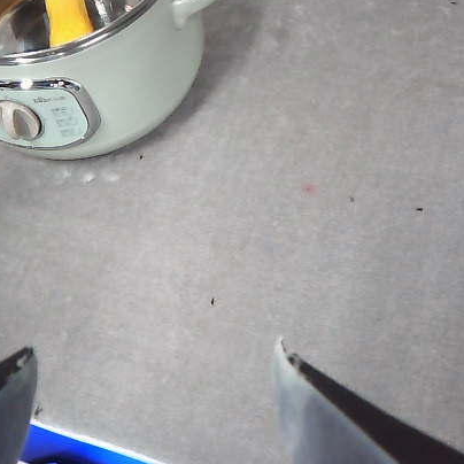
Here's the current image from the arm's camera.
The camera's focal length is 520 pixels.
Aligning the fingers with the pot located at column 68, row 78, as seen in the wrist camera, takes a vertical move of 58 mm up.
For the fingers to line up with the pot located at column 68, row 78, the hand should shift 72 mm left.
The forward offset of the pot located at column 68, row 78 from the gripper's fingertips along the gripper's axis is 310 mm.
